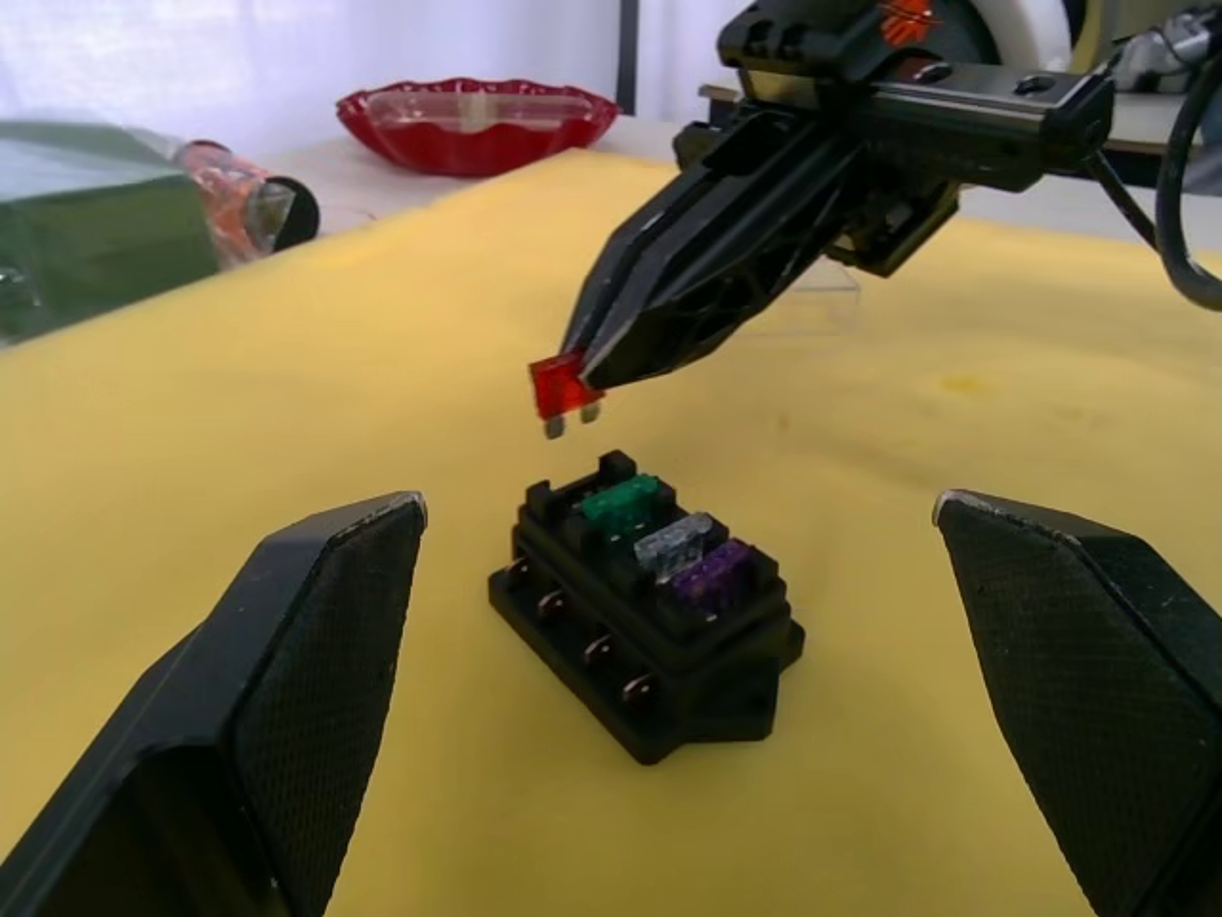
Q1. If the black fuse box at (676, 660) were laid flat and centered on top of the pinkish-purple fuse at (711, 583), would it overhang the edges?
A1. yes

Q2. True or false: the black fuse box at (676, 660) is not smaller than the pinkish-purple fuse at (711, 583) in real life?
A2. true

